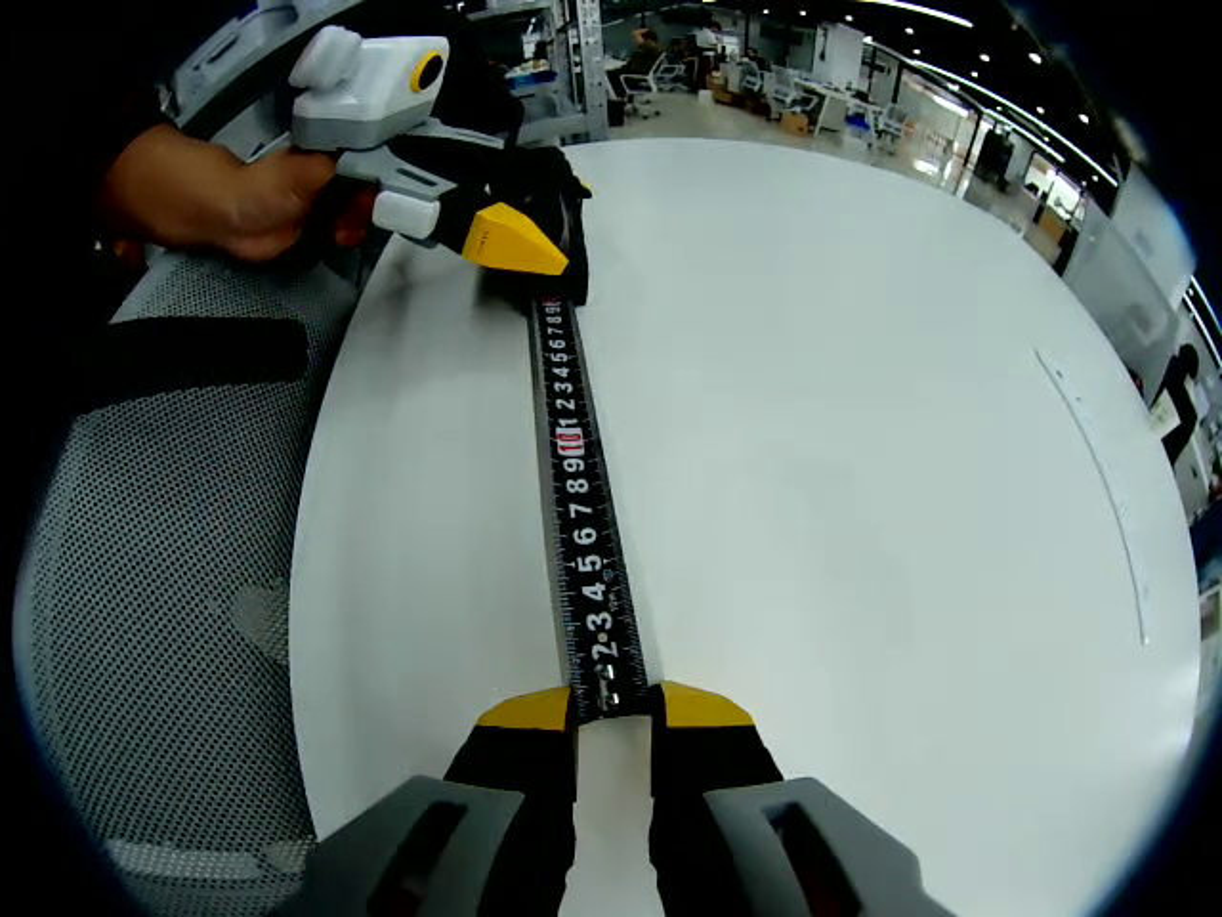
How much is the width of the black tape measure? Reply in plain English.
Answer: The physical width of the black tape measure comes out to 0.9 inches.
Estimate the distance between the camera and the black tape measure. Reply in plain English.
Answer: The camera is separated from the black tape measure by 4.7 inches.
